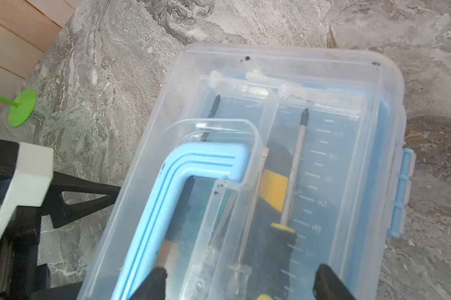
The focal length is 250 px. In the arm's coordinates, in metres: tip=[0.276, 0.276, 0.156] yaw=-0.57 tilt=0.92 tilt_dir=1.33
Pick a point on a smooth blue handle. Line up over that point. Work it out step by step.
Smooth blue handle: pixel (216, 161)
Going straight down, the gripper lands at: (300, 261)
Offset right in the picture: about -0.025 m
Offset up in the picture: about 0.056 m
Picture right, in the arm's axes = (cos(yaw), sin(yaw)) = (cos(-0.57), sin(-0.57)) = (0.842, -0.540)
Picture up, in the arm's axes = (-sin(yaw), cos(yaw)) = (0.540, 0.842)
Move = offset right * picture right + offset up * picture up = -0.025 * (0.842, -0.540) + 0.056 * (0.540, 0.842) = (0.009, 0.061) m
Goal = tip + move = (0.276, 0.276) + (0.009, 0.061) = (0.285, 0.337) m
Length of the move = sqrt(0.009^2 + 0.061^2) = 0.062 m
Lined up before moving (within 0.02 m)? 0.062 >= 0.02, so no
